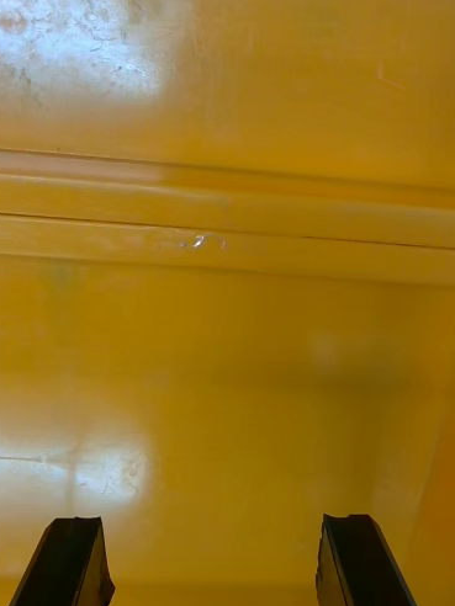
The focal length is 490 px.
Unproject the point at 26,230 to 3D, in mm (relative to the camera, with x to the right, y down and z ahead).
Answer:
(-76, -27, 181)

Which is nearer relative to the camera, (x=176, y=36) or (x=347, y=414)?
(x=176, y=36)

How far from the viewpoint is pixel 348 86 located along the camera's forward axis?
0.757 feet

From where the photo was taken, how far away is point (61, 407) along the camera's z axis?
271mm

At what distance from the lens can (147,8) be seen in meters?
0.214

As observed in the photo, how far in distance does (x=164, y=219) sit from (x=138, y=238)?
0.040 ft

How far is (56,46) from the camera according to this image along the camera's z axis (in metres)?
0.216

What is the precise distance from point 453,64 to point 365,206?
0.104m

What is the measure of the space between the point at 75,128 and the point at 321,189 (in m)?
0.120

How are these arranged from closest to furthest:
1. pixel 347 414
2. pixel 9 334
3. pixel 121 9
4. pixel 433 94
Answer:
pixel 121 9 < pixel 433 94 < pixel 9 334 < pixel 347 414

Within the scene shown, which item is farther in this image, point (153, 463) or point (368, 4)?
point (153, 463)

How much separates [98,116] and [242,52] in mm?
73

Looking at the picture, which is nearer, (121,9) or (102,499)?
(121,9)

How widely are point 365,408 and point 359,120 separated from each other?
16.0cm

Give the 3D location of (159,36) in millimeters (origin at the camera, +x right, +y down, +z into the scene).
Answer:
(-31, -121, 218)

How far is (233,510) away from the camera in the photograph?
30.2 centimetres

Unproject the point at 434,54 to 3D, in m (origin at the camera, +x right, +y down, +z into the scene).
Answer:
(0.098, -0.117, 0.229)

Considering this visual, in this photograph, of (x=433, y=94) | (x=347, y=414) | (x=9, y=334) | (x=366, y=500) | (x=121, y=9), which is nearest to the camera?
(x=121, y=9)

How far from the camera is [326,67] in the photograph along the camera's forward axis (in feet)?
0.746

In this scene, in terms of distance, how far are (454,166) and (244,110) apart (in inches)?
4.34

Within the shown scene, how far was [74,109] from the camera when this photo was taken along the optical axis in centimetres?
22.5

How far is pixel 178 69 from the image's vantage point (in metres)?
0.223

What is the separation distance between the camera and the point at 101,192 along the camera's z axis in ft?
0.588
